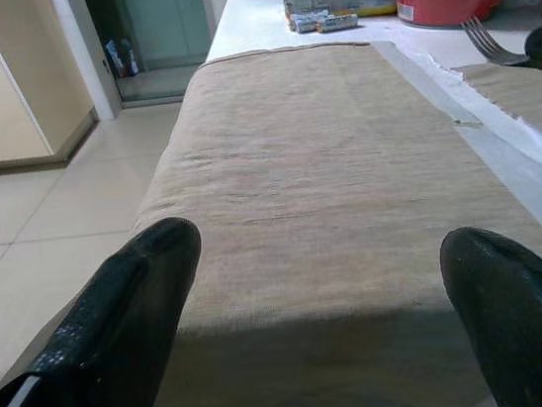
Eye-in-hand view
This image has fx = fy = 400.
<question>Is the point at 220,331 farther from the camera than the point at 383,6?</question>
<answer>Nope</answer>
<question>Kindly provide the distance between the point at 348,372 and the point at 383,6. Measure in cm. Leave out the unit.</question>
<answer>45.4</answer>
<question>How much farther from the camera is the point at 169,205 than the point at 297,325? Measure in cm. Leave out the unit.</question>
<answer>6.2</answer>
